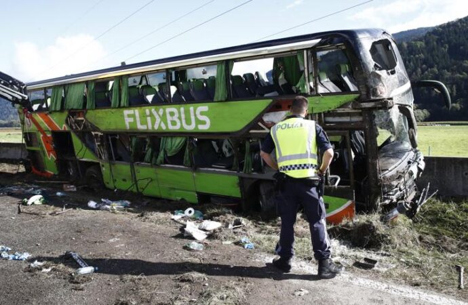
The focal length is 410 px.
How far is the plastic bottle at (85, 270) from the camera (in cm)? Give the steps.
Endpoints: (76, 272), (94, 268)
True span ≈ 21.7 cm
Span in the image = √((94 - 76)² + (272 - 268)²) = 18 px
Distance = focal length × true span / span in the image = 410 × 21.7 / 18 = 494.3 cm
